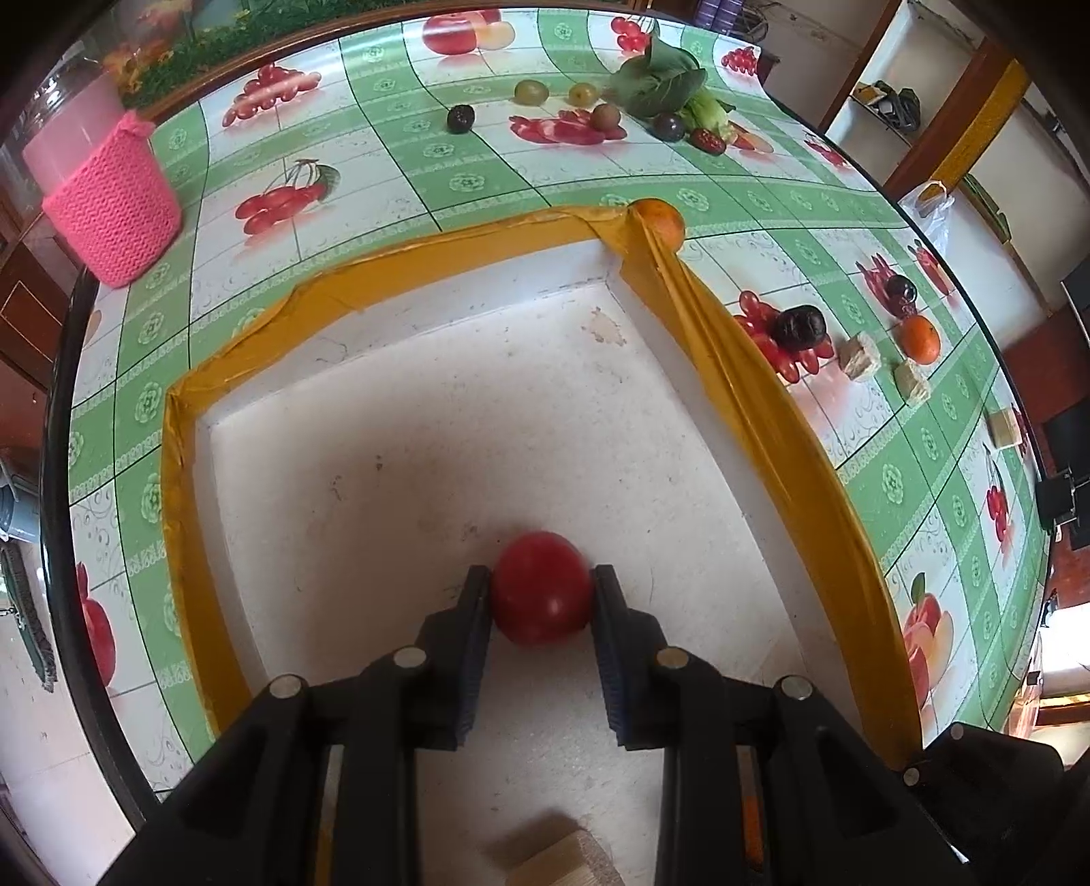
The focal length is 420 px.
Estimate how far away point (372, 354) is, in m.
0.146
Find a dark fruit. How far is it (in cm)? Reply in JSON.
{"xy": [460, 118], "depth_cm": 19.7}
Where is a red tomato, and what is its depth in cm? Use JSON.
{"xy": [542, 588], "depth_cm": 10.2}
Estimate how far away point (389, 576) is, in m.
0.125
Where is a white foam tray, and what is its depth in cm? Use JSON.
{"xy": [437, 423], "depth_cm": 14.2}
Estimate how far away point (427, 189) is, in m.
0.183
